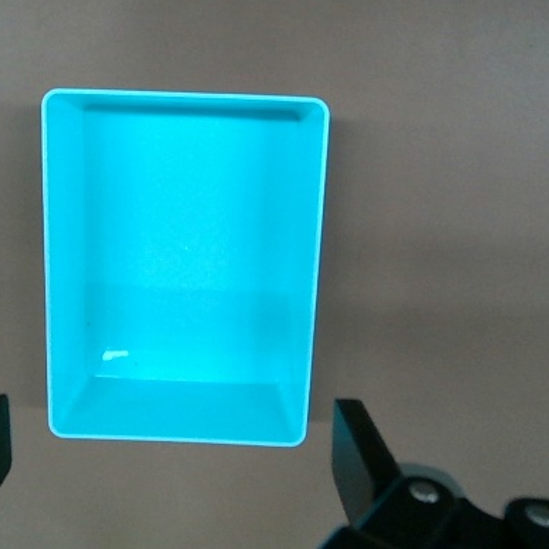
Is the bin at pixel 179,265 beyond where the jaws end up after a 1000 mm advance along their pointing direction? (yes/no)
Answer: No.
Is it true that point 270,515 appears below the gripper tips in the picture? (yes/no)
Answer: Yes.
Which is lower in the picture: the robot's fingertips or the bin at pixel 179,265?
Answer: The robot's fingertips.
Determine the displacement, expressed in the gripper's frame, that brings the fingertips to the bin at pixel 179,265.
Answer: Left 20 mm; down 47 mm; forward 416 mm.
